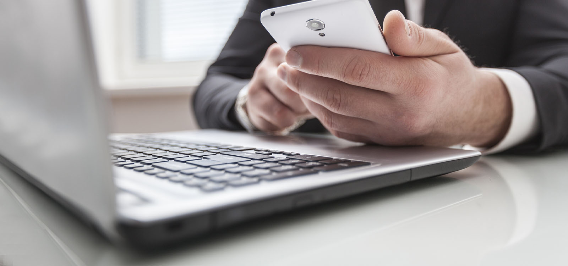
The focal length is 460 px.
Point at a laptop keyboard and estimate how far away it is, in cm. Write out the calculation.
Location: (218, 162)
Edge pixels: (112, 158), (366, 164)
Size in the image = sqrt((366 - 112)^2 + (164 - 158)^2) = 254 px
True size ≈ 22.0 cm
Distance from the camera = focal length * true size / size in the image = 460 * 22.0 / 254 = 39.8 cm
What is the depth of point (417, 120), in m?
0.51
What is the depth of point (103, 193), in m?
0.26
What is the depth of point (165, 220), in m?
0.26
